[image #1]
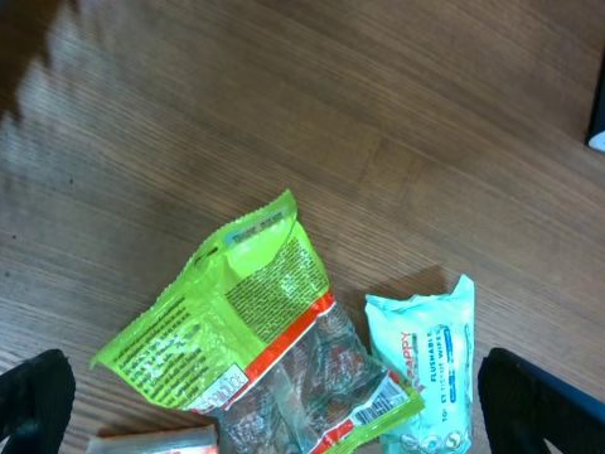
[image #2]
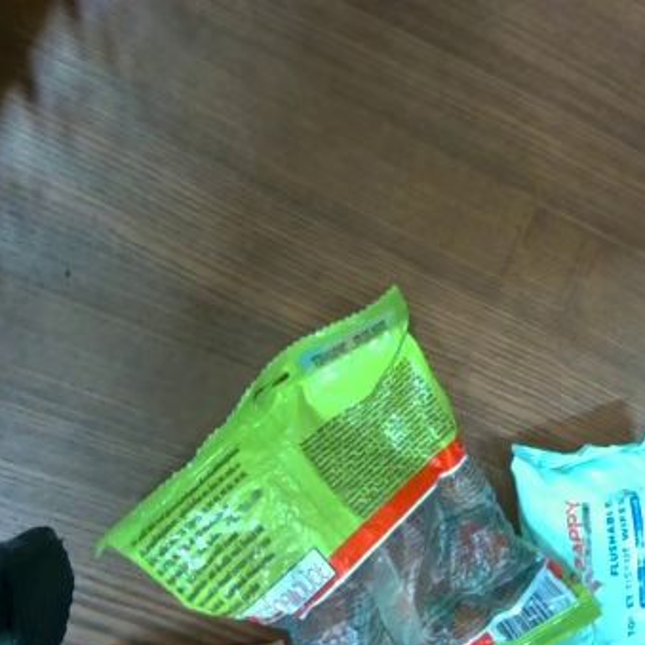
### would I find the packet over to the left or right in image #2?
Right.

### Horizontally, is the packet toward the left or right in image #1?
Right.

